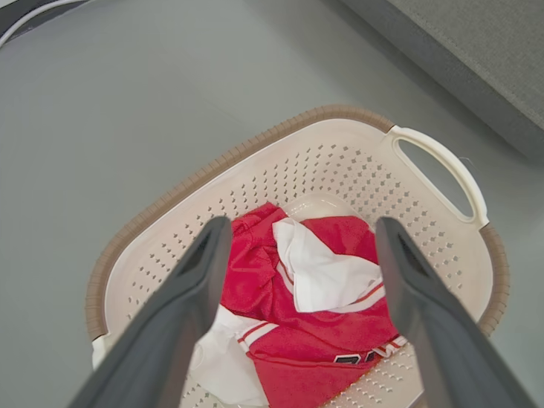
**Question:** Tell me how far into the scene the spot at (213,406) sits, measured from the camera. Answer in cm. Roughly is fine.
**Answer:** About 30 centimetres from the camera.

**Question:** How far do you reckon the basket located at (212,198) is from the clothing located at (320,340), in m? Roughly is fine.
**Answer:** Looks like 0.15 metres.

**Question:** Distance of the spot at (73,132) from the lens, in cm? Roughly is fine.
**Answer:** Roughly 40 centimetres from the viewpoint.

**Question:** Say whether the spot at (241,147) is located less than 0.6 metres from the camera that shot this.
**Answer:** Yes.

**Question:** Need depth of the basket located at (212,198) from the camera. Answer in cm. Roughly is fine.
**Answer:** It's 29 centimetres away.

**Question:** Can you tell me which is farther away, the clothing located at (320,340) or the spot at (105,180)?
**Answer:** The spot at (105,180) is more distant.

